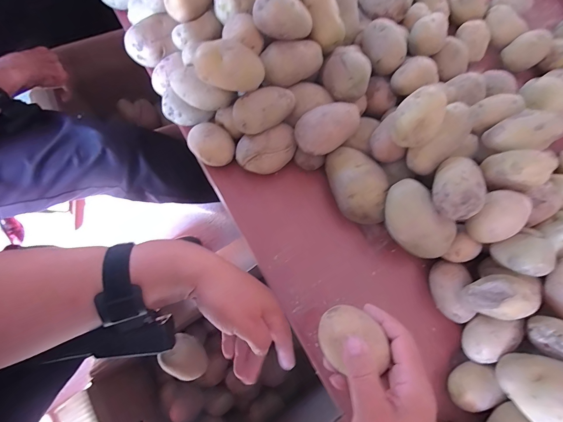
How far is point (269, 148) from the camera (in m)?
0.381
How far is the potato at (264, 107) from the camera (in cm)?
37.9
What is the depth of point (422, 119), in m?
0.304
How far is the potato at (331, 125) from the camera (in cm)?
37.5
